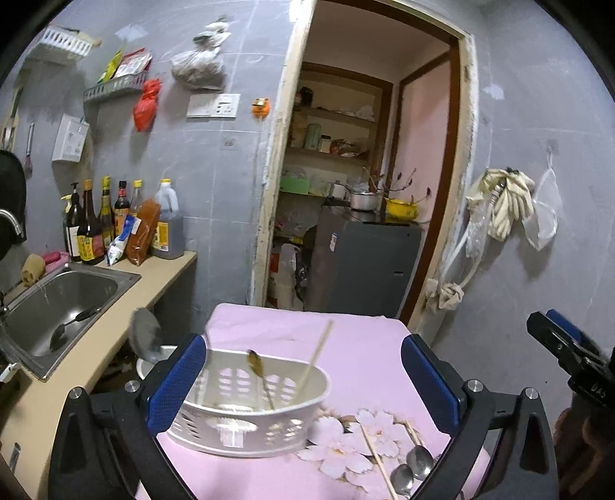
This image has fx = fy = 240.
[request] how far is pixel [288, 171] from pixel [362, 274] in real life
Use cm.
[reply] Close to 118.3 cm.
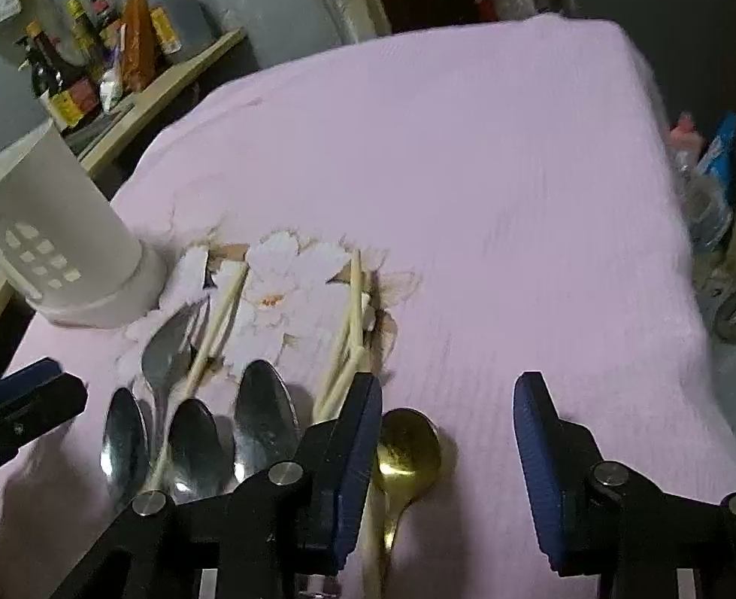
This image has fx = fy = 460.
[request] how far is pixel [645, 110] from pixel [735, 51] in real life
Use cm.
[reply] Close to 96.5 cm.
